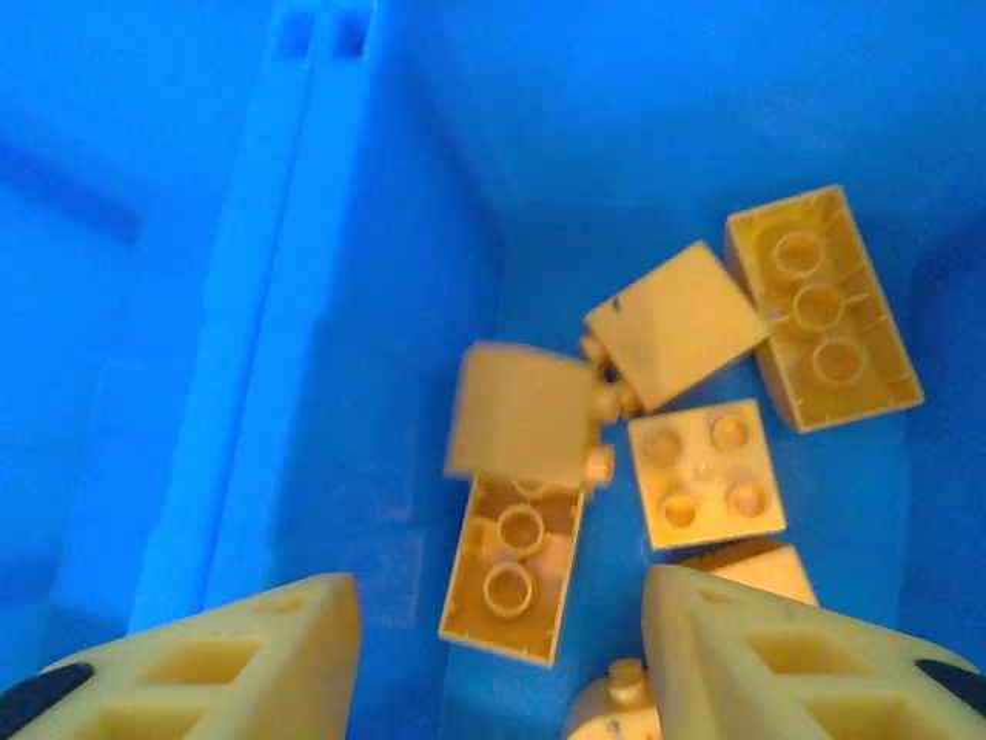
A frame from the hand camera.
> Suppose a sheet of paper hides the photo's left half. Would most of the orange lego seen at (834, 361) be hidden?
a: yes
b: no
b: no
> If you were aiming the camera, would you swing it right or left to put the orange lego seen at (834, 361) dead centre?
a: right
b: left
a: right
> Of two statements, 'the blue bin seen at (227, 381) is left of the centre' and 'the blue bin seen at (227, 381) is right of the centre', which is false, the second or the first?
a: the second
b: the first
a: the second
